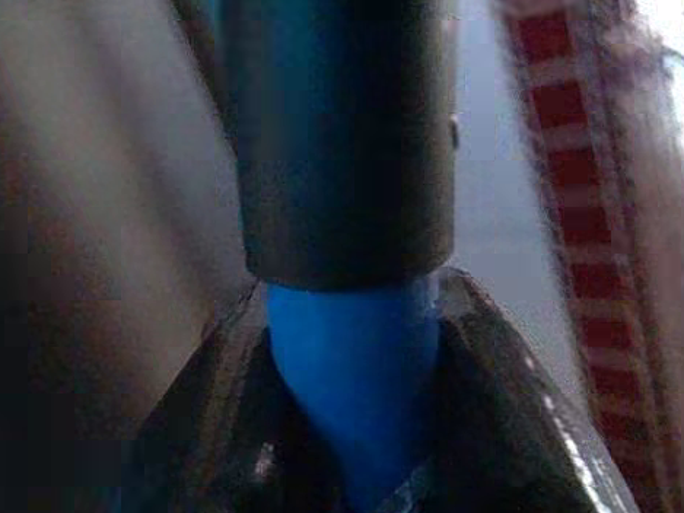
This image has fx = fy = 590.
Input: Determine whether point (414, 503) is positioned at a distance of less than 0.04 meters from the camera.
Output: No
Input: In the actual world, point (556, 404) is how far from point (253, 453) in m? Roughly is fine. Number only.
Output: 0.03
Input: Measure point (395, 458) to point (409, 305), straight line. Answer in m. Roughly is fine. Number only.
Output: 0.02
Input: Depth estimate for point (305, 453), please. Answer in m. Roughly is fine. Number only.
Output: 0.06
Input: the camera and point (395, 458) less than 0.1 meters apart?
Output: Yes
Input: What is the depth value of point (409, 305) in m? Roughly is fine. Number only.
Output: 0.06
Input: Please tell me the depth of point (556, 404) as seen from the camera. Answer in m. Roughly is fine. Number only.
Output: 0.07
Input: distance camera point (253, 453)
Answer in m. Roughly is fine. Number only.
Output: 0.06
